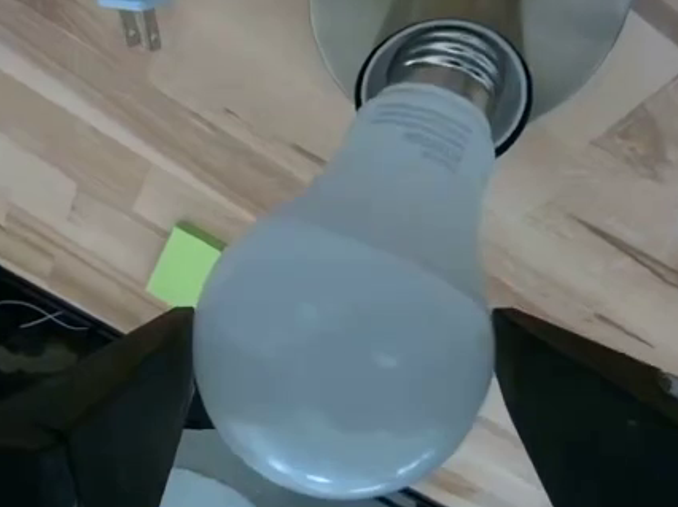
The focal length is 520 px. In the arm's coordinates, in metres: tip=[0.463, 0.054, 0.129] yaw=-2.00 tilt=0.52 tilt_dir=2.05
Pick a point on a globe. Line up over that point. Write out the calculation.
Globe: at (247, 312)
Going straight down, the gripper lands at: (435, 70)
Offset right in the image ≈ -0.013 m
Offset up in the image ≈ 0.023 m (measured in the arm's xy plane; from this camera angle, the point appears below the landing spot)
Image right, in the arm's axes = (cos(yaw), sin(yaw)) = (cos(-2.00), sin(-2.00)) = (-0.416, -0.909)
Image up, in the arm's axes = (-sin(yaw), cos(yaw)) = (0.909, -0.416)
Move = offset right · image right + offset up · image up = -0.013 · (-0.416, -0.909) + 0.023 · (0.909, -0.416) = (0.026, 0.002) m
Goal = tip + move = (0.463, 0.054) + (0.026, 0.002) = (0.489, 0.056) m
Length of the move = √(0.026² + 0.002²) = 0.026 m
Lined up before moving (within 0.02 m)? 0.026 ≥ 0.02, so no
